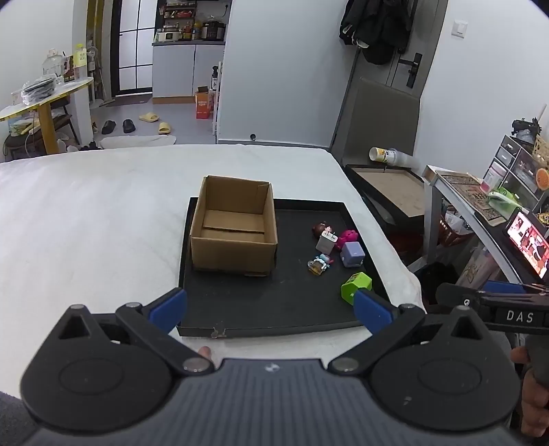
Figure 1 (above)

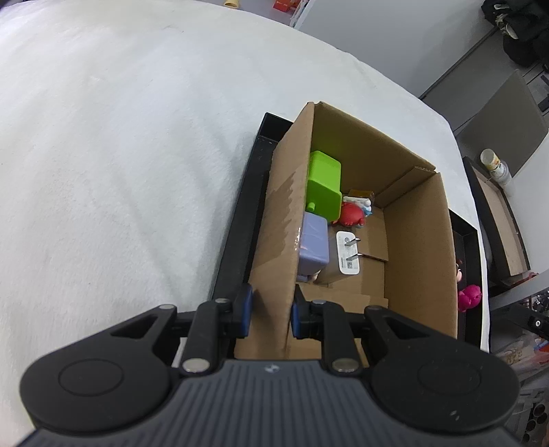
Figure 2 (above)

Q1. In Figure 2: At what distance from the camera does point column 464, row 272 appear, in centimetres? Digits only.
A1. 34.5

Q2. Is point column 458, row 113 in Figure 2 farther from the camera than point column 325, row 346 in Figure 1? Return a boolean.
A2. True

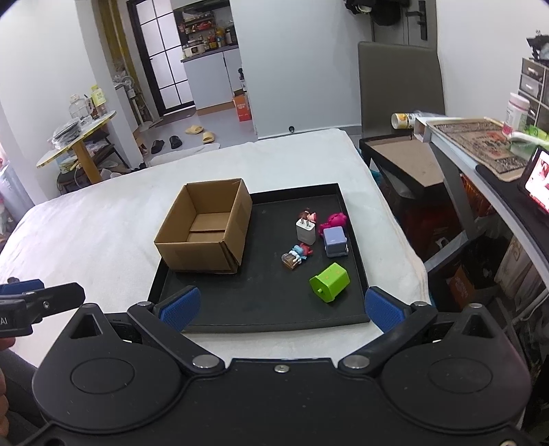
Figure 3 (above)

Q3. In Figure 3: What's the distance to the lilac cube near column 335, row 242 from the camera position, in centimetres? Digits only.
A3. 46.4

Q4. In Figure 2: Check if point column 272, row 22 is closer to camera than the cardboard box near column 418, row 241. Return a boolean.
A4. False

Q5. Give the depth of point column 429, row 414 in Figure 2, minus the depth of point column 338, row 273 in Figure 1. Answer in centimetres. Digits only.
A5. -50.4

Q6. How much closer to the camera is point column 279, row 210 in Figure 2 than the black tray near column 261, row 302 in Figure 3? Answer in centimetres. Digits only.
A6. 27.2

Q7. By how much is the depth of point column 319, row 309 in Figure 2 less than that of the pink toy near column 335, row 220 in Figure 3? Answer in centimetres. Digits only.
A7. 41.3

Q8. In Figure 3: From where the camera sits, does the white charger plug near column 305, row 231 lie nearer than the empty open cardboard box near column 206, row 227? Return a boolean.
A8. True

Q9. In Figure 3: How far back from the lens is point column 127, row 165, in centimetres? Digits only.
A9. 180.6

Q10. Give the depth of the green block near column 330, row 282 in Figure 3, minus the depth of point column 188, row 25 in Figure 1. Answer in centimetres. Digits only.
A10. -174.0

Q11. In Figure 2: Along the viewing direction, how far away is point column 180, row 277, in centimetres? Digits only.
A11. 19.6

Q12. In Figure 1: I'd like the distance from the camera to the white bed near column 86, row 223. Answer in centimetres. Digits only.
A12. 52.4

